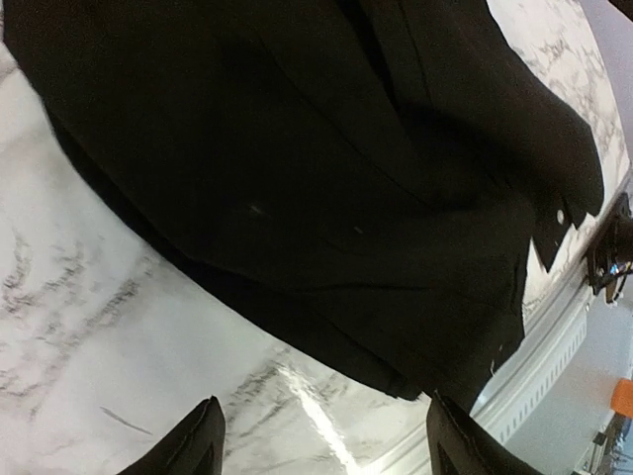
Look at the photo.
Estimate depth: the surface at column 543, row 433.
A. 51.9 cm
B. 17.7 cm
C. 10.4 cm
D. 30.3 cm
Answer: D. 30.3 cm
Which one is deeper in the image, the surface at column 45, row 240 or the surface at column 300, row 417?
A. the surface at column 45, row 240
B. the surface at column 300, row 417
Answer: B. the surface at column 300, row 417
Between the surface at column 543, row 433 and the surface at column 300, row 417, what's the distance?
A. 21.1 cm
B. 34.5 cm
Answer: B. 34.5 cm
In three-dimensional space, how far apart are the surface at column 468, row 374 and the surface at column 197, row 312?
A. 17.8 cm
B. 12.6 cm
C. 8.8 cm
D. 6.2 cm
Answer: A. 17.8 cm
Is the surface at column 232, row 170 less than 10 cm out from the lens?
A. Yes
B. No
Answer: B. No
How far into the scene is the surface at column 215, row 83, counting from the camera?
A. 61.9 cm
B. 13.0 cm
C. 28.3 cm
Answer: B. 13.0 cm
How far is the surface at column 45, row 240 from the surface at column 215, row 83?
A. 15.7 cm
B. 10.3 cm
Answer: B. 10.3 cm
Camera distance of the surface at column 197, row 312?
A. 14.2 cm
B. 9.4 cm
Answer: A. 14.2 cm
